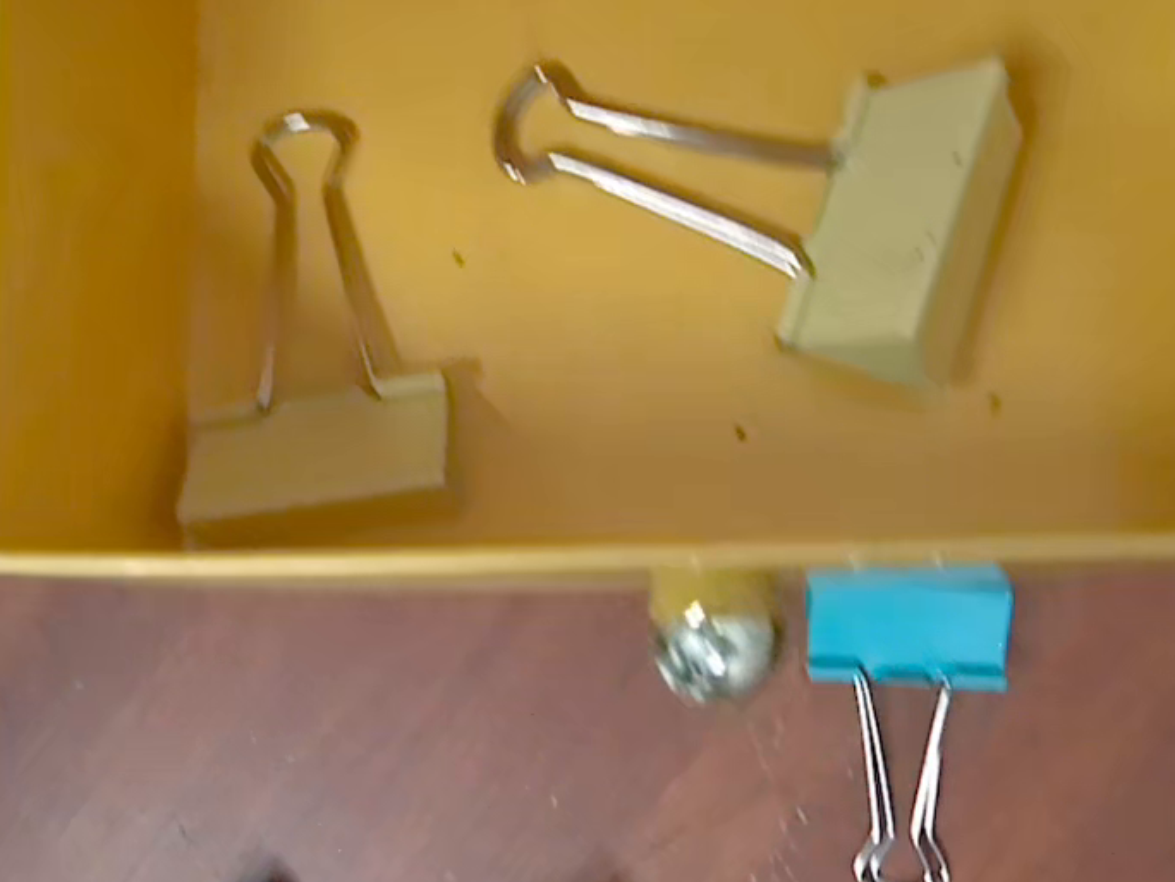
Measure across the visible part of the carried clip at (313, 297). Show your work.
Physical size ≈ 7.6 cm
Opposite edges: (313, 110), (313, 509)
Size in the image = 509 - 110 = 399 px
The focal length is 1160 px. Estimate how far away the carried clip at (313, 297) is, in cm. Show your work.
Depth = focal length · physical size / size in the image = 1160 · 7.6 / 399 = 22.1 cm
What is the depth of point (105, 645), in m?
0.330
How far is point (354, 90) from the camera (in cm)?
23.5
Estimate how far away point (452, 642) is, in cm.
32.6
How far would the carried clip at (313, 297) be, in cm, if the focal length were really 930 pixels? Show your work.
Depth = focal length · physical size / size in the image = 930 · 7.6 / 399 = 17.7 cm
